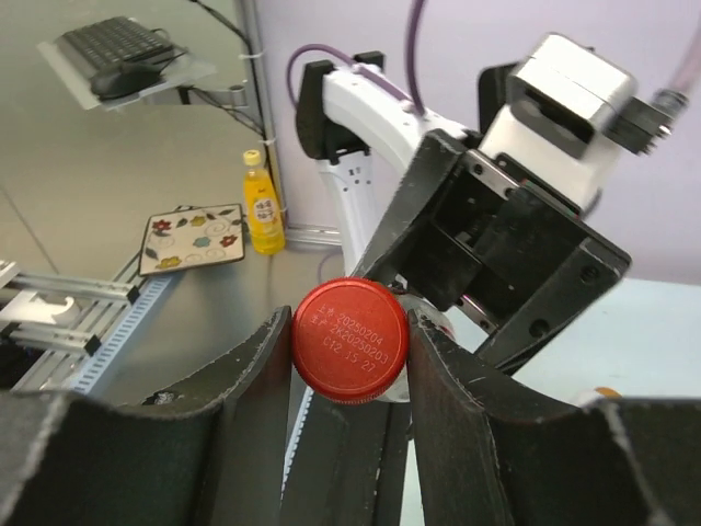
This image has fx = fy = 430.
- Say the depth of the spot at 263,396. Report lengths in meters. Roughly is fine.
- 0.09 meters.
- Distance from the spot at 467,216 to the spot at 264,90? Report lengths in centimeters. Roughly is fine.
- 64 centimeters.
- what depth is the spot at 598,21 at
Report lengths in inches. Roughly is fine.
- 24 inches.
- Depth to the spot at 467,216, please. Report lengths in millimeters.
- 241 millimeters.
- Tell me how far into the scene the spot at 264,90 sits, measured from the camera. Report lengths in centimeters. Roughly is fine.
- 76 centimeters.
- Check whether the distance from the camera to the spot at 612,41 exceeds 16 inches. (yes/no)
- Yes.
